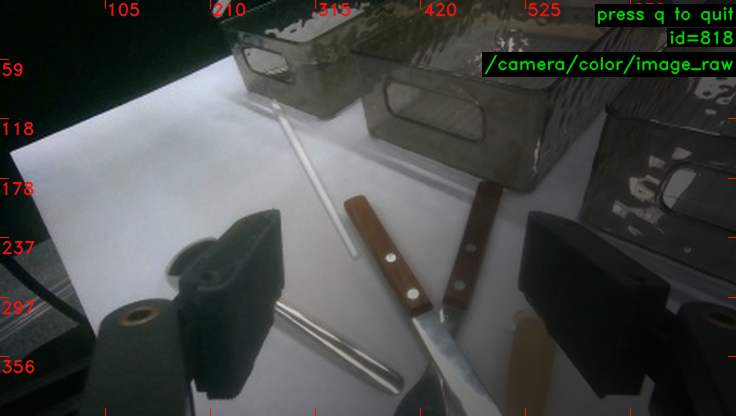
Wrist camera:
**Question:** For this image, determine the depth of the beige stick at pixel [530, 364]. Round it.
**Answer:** 16 cm or so.

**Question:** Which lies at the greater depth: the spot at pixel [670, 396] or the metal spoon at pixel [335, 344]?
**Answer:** The metal spoon at pixel [335, 344] sits farther back.

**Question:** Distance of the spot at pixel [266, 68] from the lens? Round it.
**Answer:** Roughly 38 cm from the viewpoint.

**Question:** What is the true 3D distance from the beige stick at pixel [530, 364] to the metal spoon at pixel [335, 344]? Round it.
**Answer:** It comes to 9 cm.

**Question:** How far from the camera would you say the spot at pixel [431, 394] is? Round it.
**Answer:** Roughly 17 cm.

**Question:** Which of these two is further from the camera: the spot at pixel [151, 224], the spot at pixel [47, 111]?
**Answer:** Probably the spot at pixel [47, 111].

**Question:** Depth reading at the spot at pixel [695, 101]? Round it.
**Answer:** About 30 cm.

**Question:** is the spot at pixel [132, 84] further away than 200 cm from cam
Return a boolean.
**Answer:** False

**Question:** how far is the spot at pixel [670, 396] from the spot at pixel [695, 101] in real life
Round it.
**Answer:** I'd say 33 cm.

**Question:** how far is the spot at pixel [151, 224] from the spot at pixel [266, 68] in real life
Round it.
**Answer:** Approximately 19 cm.

